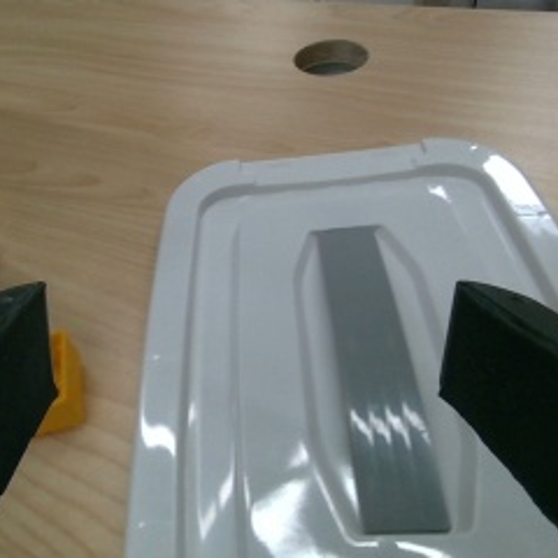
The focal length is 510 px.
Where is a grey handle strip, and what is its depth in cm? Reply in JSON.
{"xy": [396, 475], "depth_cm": 15.6}
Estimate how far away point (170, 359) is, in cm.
19.6
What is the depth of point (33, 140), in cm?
33.4
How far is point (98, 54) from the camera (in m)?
0.400
